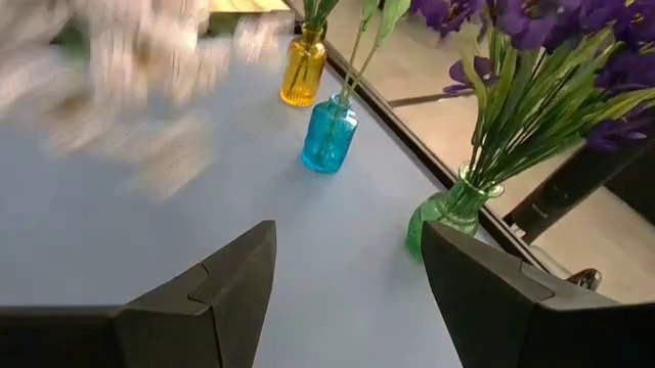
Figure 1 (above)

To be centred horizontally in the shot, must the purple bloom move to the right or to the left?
left
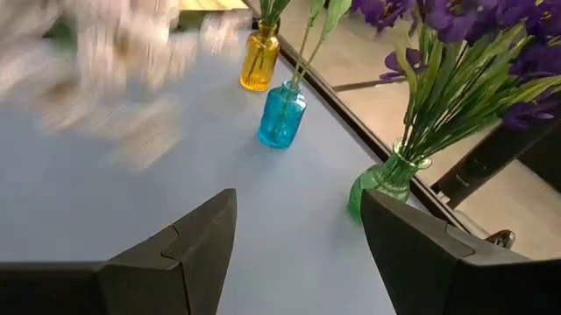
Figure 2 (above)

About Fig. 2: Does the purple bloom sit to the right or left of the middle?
right
